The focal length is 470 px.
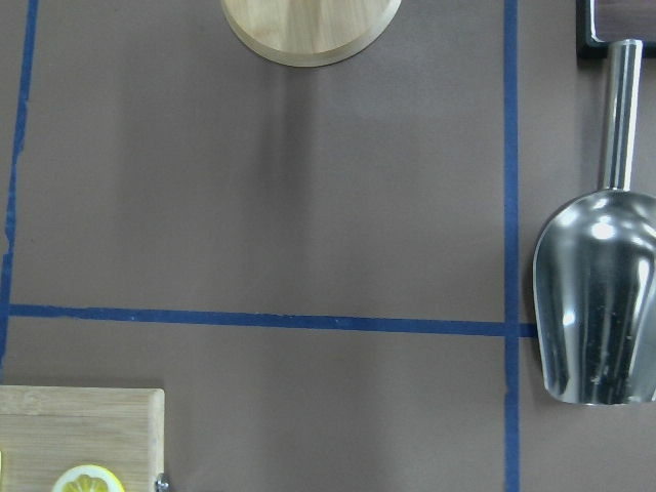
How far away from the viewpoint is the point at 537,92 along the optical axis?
357 mm

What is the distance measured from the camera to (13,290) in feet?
1.284

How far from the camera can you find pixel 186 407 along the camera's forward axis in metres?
0.366

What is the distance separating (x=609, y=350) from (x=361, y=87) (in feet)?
0.845

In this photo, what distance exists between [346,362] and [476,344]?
0.314ft

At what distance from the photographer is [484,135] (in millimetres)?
359

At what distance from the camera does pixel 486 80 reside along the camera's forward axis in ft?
1.188

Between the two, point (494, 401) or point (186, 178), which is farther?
point (186, 178)

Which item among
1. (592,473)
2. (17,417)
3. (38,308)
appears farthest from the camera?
(38,308)

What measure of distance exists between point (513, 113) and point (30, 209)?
0.397 m

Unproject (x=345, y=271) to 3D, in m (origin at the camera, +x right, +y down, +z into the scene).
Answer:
(0.013, 0.020, 0.362)

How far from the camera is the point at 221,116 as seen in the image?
1.258ft

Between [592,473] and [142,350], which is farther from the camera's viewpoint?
[142,350]

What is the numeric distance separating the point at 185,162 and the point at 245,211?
0.214 feet

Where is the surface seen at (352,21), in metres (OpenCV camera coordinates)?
(0.018, -0.173, 0.367)

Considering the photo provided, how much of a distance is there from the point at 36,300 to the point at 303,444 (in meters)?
0.247

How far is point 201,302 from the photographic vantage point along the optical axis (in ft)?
1.221

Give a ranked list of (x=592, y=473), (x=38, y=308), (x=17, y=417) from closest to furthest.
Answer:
(x=592, y=473) < (x=17, y=417) < (x=38, y=308)

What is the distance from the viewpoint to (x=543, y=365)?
1.067 ft

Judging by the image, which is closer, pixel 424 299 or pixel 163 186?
pixel 424 299

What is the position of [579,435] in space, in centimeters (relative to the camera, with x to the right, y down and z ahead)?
(17.6, 13.4, 33.3)

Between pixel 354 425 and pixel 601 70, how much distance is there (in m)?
0.323

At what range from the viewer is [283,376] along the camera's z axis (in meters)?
0.360
